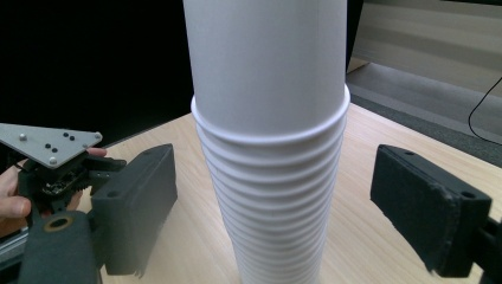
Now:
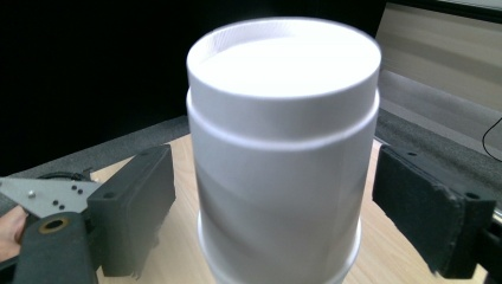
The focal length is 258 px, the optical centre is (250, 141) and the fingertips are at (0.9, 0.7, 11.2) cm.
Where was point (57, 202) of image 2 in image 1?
[49, 146]
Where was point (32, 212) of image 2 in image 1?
[25, 154]
